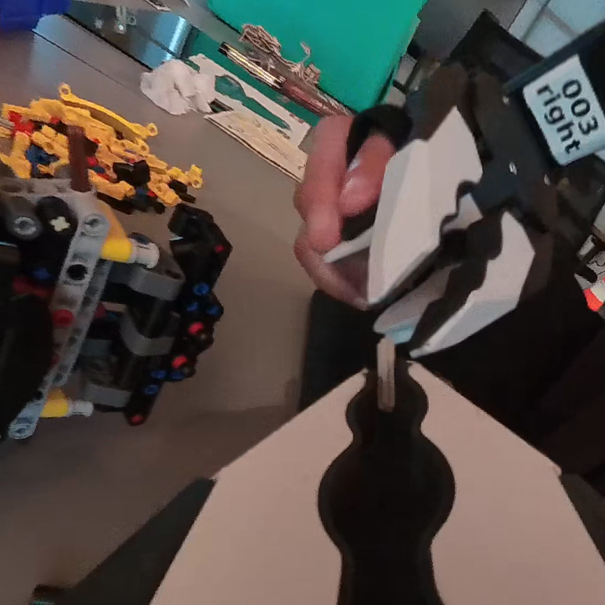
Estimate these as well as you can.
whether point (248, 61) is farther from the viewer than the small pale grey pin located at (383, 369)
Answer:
yes
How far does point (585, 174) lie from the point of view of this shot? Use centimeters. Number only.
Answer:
321.6
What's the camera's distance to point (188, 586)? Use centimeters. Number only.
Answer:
7.2
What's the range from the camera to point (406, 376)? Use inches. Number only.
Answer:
4.9
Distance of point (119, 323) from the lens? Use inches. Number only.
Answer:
8.4
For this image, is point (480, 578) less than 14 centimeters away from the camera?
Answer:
yes
